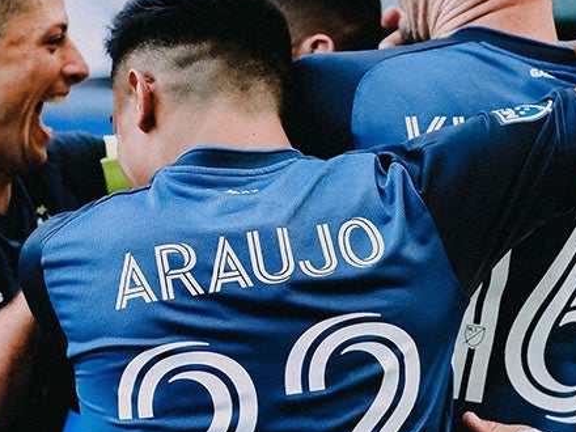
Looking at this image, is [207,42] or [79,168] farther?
[79,168]

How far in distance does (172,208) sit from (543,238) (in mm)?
652

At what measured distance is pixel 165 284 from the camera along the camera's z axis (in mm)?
1795

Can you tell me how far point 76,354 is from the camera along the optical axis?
1861 mm

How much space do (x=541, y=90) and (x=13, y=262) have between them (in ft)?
3.98

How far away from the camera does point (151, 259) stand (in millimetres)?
1800

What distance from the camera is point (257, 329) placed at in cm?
179

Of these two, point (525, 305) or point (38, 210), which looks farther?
point (38, 210)

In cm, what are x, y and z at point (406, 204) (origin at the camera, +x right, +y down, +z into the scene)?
(18, -2, 183)

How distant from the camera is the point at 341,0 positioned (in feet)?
8.85

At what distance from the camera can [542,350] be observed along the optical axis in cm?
206

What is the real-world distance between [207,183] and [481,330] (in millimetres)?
540

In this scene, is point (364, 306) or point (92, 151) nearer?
point (364, 306)

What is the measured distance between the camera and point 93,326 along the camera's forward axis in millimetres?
1828

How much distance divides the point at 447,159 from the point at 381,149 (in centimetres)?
12

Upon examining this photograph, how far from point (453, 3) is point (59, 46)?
3.38 feet

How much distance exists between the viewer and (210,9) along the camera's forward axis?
2.01m

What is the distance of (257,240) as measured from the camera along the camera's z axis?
1800 millimetres

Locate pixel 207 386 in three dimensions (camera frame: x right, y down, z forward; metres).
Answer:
(-0.12, 0.25, 1.79)

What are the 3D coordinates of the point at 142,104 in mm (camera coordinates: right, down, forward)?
(-243, -187, 1996)

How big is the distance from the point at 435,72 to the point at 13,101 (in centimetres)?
111
